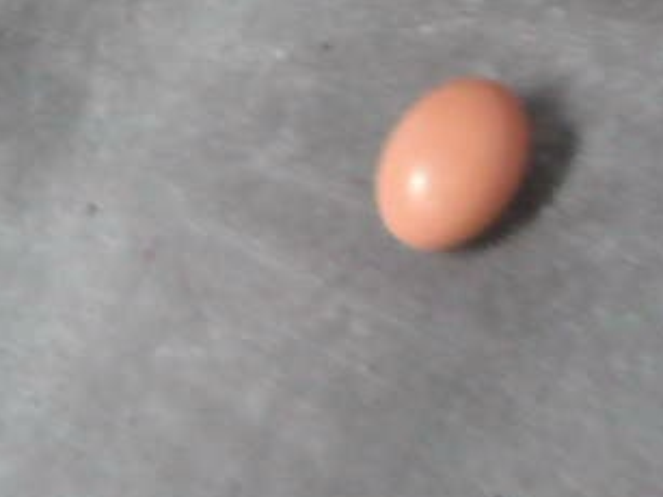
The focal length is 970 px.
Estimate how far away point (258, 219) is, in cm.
37.8
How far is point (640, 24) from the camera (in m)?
0.326
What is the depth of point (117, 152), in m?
0.431
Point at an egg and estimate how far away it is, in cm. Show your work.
Location: (452, 163)
Endpoints: (398, 236), (508, 89)
Size in pixels = sqrt((508 - 398)^2 + (236 - 89)^2) = 184 px
Real size ≈ 5.8 cm
Distance from the camera = focal length * real size / size in pixels = 970 * 5.8 / 184 = 30.6 cm
